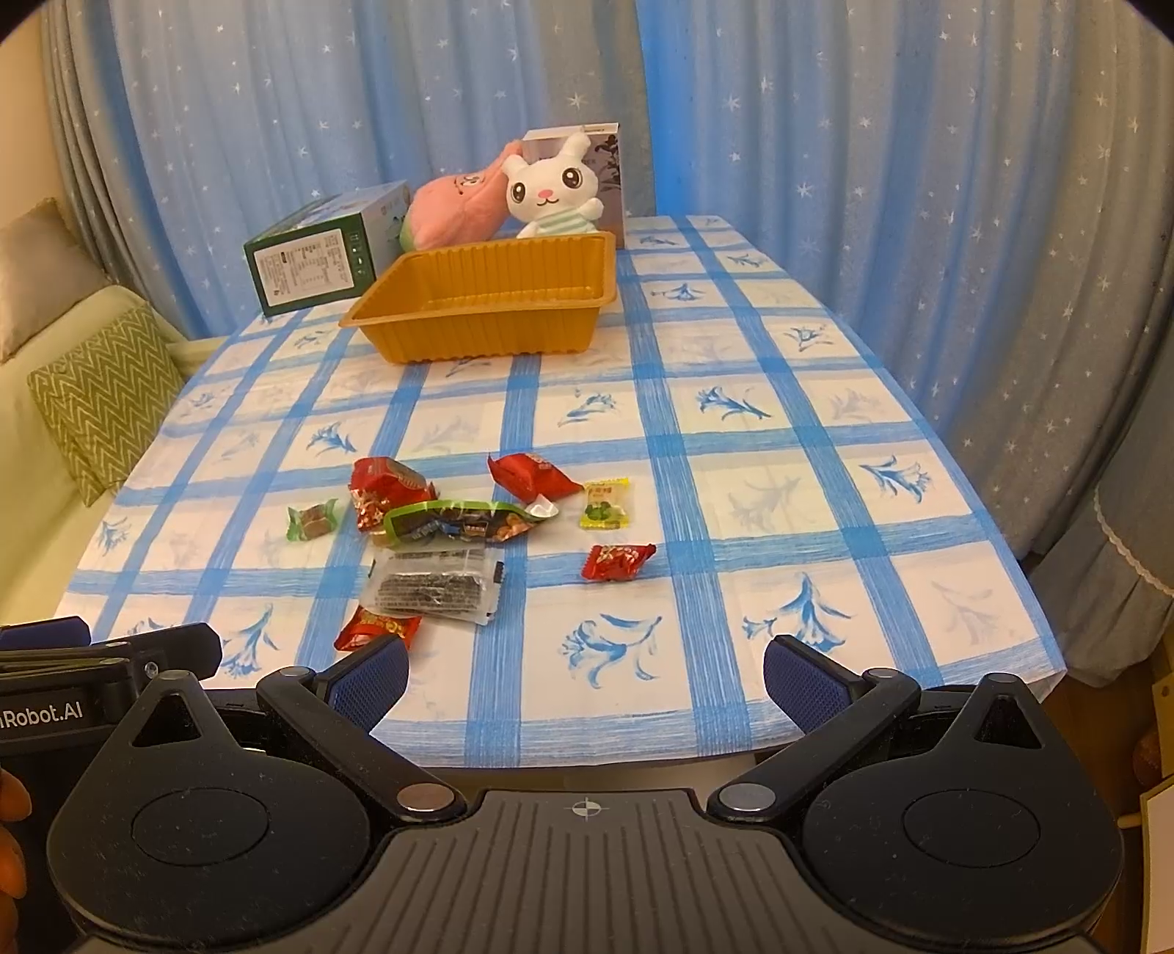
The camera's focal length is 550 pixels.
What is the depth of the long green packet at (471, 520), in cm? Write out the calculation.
True size ≈ 10.6 cm
Edge pixels: (384, 524), (549, 518)
Size in the image = √((549 - 384)² + (524 - 518)²) = 165 px
Distance from the camera = focal length · true size / size in the image = 550 · 10.6 / 165 = 35.3 cm
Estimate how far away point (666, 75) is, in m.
0.722
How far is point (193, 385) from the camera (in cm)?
58.6
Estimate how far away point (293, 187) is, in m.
0.942
